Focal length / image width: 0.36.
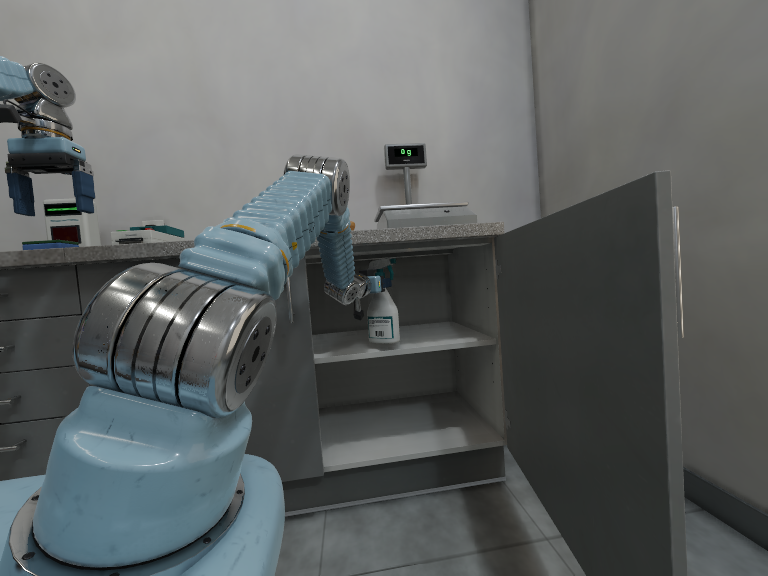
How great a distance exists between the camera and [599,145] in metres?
1.102

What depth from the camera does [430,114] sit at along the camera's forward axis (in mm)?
1386

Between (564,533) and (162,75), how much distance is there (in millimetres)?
2011

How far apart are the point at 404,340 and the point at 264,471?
2.443 ft

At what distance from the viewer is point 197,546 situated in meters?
0.235

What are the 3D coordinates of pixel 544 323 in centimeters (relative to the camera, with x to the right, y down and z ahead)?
(34.4, 7.6, 64.0)

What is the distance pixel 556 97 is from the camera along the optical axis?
129.6 cm

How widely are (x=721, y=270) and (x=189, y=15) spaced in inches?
81.53

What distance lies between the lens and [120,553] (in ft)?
0.671

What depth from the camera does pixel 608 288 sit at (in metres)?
0.433

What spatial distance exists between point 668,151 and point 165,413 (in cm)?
128.5

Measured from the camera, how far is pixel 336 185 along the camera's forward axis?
0.479 meters

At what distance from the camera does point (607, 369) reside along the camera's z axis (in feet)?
1.473

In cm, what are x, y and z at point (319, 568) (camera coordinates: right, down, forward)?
(-16.5, 71.8, 76.6)

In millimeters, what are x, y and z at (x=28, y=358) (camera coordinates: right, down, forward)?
(-943, 187, 794)

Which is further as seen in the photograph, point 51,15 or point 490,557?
point 51,15

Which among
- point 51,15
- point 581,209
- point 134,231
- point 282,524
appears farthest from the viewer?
point 51,15

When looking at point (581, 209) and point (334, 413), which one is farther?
point (334, 413)

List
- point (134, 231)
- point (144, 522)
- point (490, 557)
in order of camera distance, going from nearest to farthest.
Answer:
point (144, 522), point (490, 557), point (134, 231)

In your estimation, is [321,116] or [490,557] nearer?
[490,557]

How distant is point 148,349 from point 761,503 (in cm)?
130.1

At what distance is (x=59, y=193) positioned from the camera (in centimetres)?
121.9

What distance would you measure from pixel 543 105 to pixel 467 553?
5.661 feet
